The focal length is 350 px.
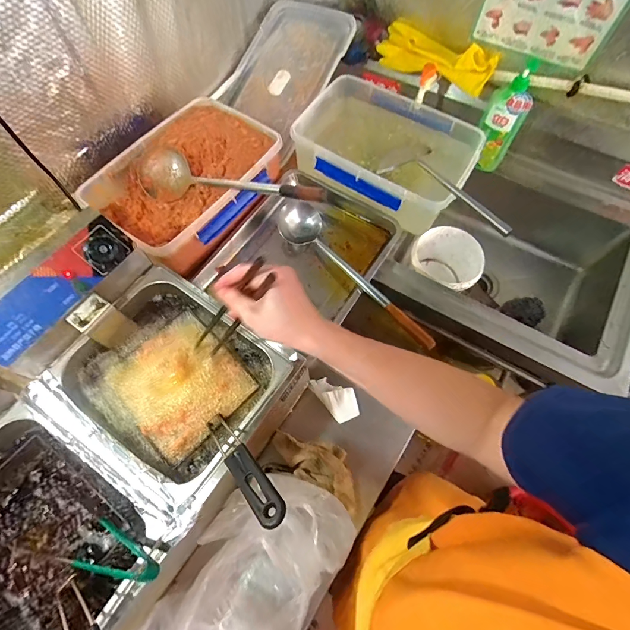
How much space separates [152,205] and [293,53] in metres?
0.53

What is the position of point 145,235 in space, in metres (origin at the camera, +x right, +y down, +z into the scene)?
(-0.367, -0.174, 0.762)

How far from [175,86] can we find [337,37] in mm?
409

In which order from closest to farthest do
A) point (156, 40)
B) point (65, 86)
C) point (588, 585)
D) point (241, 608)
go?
point (588, 585) → point (241, 608) → point (65, 86) → point (156, 40)

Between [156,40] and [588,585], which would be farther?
[156,40]

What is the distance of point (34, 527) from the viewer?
514mm

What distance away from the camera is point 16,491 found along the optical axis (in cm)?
53.3

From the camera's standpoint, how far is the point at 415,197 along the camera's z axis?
0.78 metres

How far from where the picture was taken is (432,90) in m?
0.94

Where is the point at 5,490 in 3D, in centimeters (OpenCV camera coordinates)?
(-46.8, 26.4, 52.9)

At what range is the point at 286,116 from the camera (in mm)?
920

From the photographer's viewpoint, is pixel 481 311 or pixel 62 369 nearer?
pixel 62 369

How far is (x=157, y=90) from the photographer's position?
32.46 inches

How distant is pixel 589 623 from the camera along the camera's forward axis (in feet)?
0.62

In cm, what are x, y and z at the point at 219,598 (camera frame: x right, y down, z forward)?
(-15.7, 46.6, 57.6)

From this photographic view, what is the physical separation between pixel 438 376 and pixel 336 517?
36.3cm

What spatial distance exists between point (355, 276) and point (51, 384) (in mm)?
593

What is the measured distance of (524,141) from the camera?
0.91 meters

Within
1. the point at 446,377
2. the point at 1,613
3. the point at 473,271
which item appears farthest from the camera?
the point at 473,271

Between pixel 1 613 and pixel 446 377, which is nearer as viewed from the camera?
pixel 446 377

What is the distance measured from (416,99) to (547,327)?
737 millimetres

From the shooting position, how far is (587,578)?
8.16 inches

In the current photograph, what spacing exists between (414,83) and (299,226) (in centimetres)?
48.9
